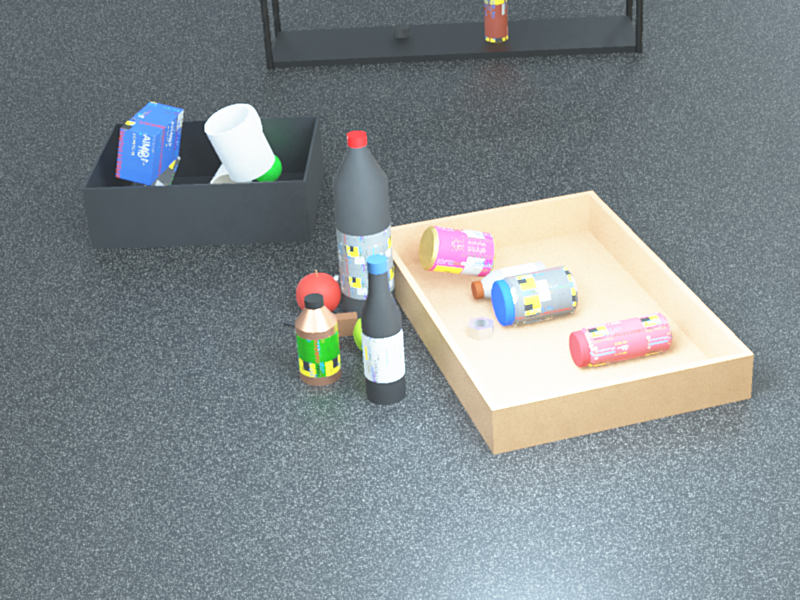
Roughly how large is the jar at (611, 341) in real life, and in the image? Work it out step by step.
Real size ~ 15.8 cm
Edge pixels: (569, 350), (671, 330)
Apparent size = sqrt((671 - 569)**2 + (350 - 330)**2) = 104 px
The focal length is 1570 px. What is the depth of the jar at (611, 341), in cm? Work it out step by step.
Depth = focal length * real size / apparent size = 1570 * 15.8 / 104 = 238.5 cm
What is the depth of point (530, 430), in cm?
221.7
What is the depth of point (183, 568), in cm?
203.3
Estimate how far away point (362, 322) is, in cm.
229.4
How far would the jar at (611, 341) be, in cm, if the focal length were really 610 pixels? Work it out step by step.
Depth = focal length * real size / apparent size = 610 * 15.8 / 104 = 92.7 cm
